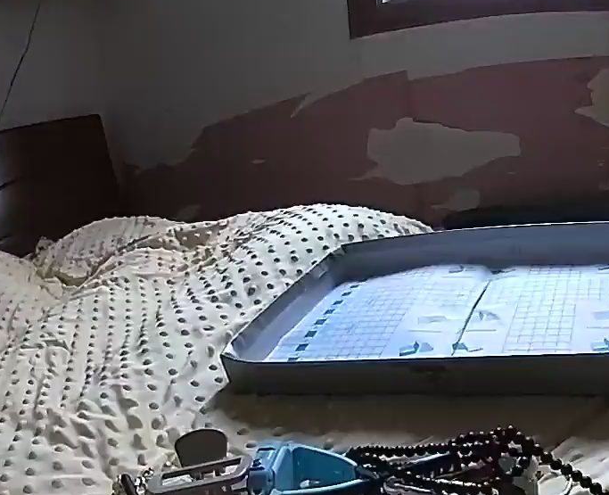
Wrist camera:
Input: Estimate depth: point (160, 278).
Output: about 30.4in
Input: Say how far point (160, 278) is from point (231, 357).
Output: about 15.0in
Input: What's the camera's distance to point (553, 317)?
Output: about 15.4in
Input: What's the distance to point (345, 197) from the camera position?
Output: about 57.1in
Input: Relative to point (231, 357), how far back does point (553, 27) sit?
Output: about 27.4in
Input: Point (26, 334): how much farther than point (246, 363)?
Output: about 6.9in
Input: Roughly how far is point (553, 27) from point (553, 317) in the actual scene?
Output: about 39.3in
